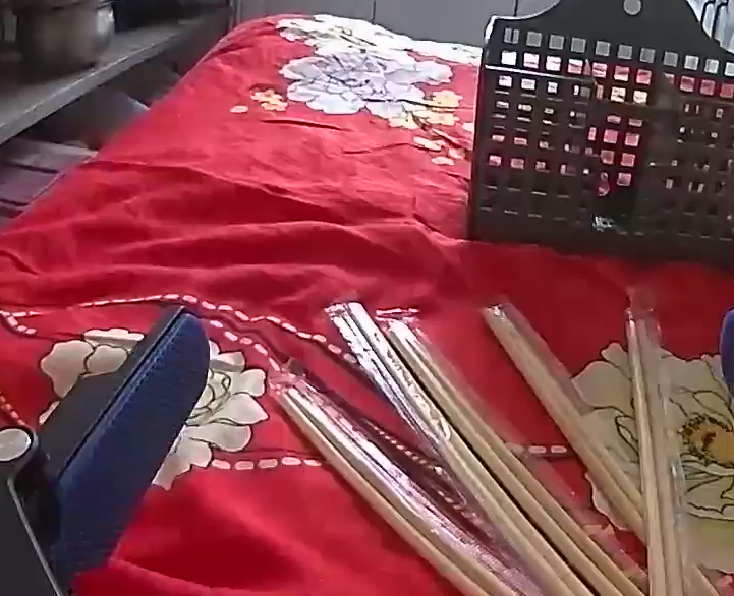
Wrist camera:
Estimate the camera's range to the spot at (x=353, y=398). Tell me briefly.
Looks like 25.7 centimetres.
quick check: the red cloth at (x=275, y=211) or the basket at (x=619, y=129) closer to cam? Answer in a sentence.
The nearer one is the basket.
Of the spot at (x=130, y=181) and the spot at (x=450, y=74), which lies nearer to the camera? Tell me briefly.
The spot at (x=130, y=181), it seems.
